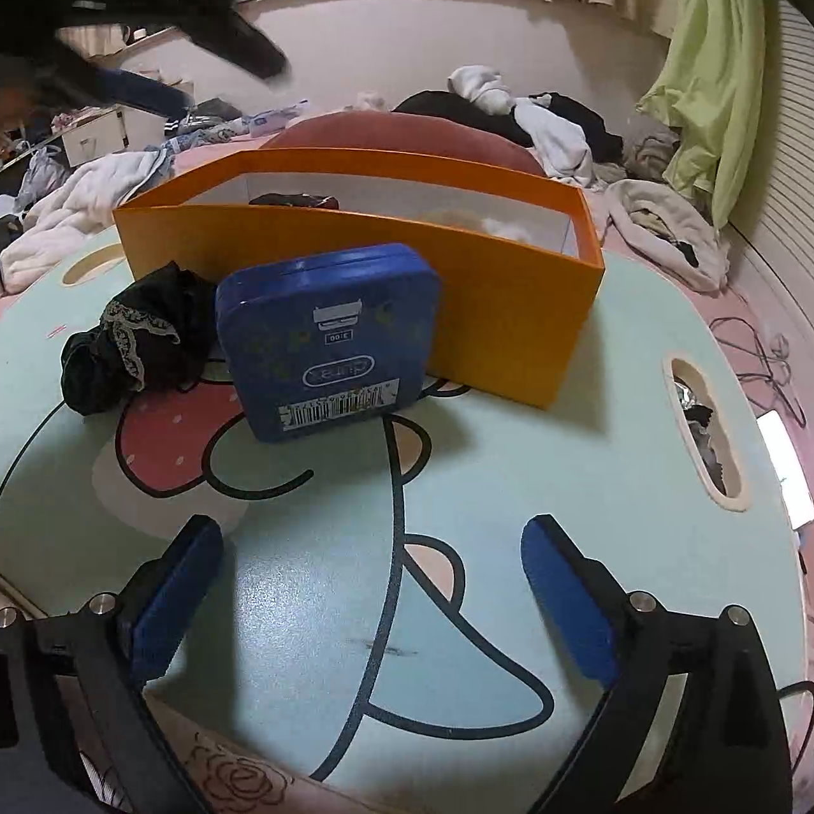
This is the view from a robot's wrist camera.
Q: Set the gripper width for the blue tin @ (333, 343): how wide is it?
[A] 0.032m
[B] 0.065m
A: [B] 0.065m
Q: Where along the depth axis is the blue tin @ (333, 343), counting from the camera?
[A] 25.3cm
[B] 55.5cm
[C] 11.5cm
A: [C] 11.5cm
